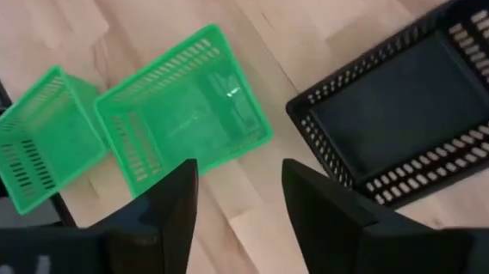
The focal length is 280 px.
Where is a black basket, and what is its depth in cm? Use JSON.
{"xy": [394, 118], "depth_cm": 24.9}
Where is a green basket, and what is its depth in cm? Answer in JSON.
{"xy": [180, 113], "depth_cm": 31.5}
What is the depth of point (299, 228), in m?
0.093
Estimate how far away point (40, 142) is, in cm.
37.7
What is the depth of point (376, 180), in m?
0.246
